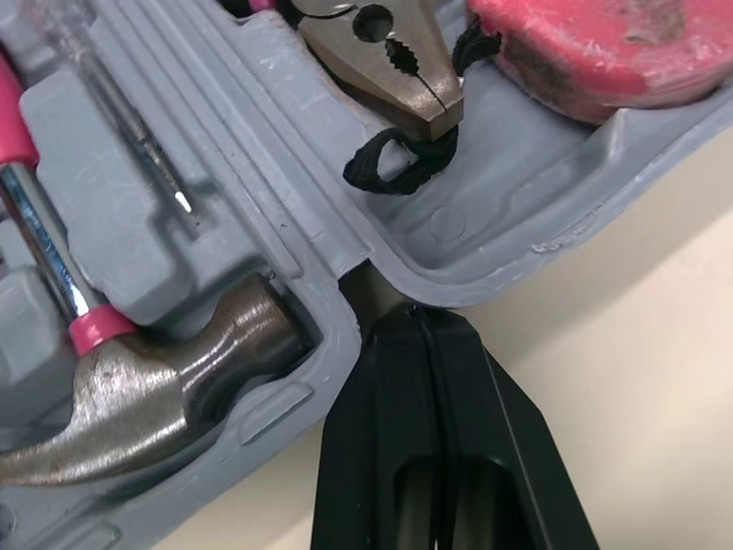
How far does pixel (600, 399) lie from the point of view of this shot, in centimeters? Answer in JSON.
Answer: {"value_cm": 10.0}
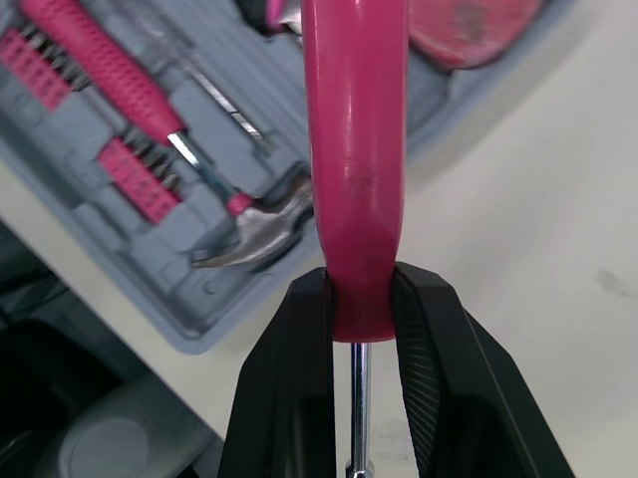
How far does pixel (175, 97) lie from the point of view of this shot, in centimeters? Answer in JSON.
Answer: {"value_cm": 19.4}
